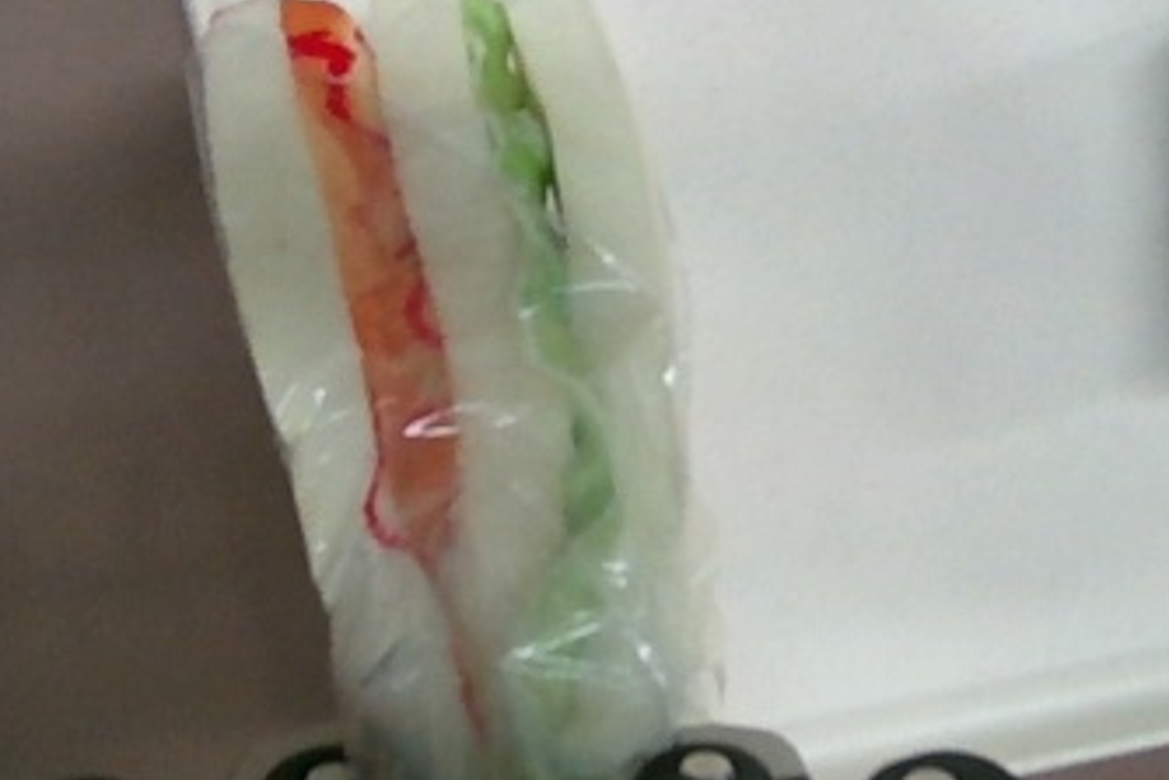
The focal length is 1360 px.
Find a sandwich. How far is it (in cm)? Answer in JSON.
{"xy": [470, 376], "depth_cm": 11.7}
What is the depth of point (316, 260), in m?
0.12
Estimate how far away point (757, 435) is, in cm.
29.5
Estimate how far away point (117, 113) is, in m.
0.26
